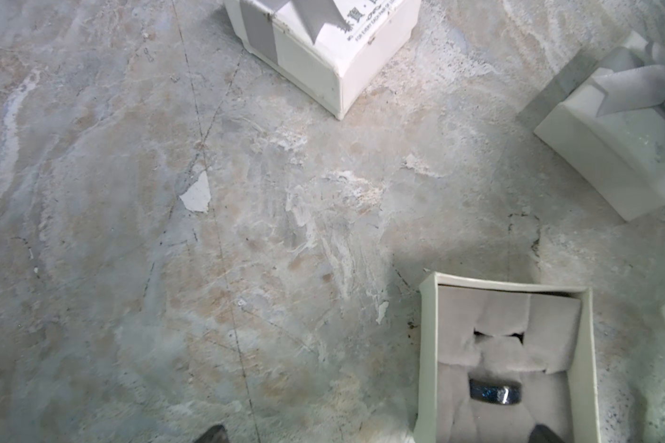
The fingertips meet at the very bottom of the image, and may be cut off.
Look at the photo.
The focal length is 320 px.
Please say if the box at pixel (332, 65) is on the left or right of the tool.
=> left
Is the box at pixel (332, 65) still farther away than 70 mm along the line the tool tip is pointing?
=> yes
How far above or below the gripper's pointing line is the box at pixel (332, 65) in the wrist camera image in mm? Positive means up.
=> 95
